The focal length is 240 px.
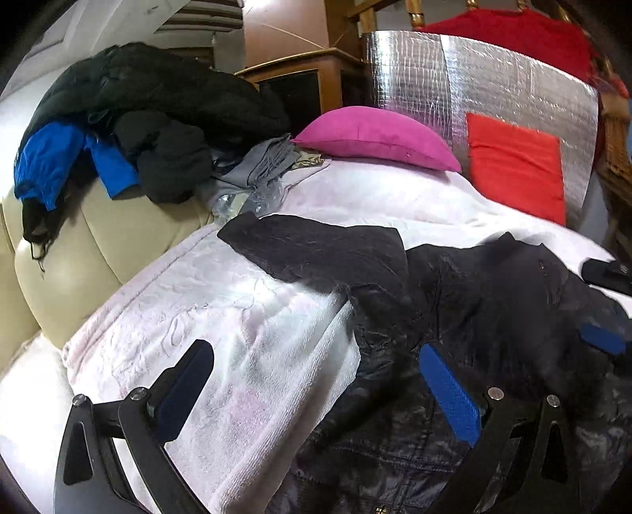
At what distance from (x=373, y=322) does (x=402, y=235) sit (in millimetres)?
267

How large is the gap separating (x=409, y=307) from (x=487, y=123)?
2.848ft

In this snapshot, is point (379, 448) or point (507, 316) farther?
point (507, 316)

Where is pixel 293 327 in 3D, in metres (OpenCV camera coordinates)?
(-0.023, 0.061, 0.262)

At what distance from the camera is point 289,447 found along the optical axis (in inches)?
6.19

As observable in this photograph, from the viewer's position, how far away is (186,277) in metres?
0.376

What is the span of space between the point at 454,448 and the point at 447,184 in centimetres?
52.1

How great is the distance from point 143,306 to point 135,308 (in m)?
0.021

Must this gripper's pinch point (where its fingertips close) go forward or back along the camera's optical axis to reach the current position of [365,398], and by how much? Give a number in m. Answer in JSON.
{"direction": "forward", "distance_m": 0.037}

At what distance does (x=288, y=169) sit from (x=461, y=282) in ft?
1.584

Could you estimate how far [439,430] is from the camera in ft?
0.464

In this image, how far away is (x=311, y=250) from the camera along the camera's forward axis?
312mm

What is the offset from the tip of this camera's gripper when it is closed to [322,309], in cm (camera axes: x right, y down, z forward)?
(0.9, 0.8, 14.1)

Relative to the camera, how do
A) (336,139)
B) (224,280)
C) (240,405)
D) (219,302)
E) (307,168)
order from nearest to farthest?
(240,405) < (219,302) < (224,280) < (336,139) < (307,168)

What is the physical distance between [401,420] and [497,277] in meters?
0.242

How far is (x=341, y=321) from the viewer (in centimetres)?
25.4

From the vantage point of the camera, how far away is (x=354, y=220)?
47.7 cm

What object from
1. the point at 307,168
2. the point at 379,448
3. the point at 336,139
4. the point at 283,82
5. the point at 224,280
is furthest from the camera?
the point at 283,82

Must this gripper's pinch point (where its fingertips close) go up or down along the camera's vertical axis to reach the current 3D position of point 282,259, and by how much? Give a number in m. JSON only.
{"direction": "up", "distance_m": 0.051}

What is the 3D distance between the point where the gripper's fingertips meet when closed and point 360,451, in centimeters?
9.8

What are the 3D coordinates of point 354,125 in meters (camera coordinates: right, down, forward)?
(0.091, -0.337, 0.484)

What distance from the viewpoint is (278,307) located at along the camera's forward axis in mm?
289

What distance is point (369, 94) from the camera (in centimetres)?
76.9

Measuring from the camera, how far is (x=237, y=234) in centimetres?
43.3

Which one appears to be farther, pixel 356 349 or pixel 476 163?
pixel 476 163

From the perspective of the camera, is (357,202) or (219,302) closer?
(219,302)

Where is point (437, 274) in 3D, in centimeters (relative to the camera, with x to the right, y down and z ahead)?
(15.9, 0.4, 28.5)
